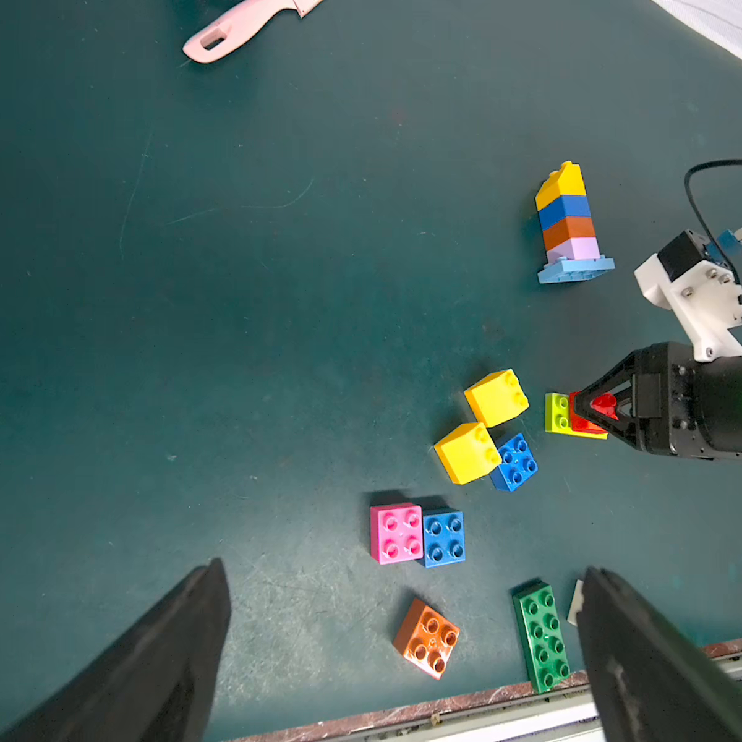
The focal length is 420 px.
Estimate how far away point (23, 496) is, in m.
0.219
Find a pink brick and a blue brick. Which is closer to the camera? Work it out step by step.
Pink brick: pixel (397, 529), depth ≈ 27.6 cm
Blue brick: pixel (517, 470), depth ≈ 31.4 cm
Compare the depths: 27.6 < 31.4
Closer: pink brick
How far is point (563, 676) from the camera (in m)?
0.313
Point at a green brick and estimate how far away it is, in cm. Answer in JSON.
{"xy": [541, 637], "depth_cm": 31.3}
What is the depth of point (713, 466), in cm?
42.8
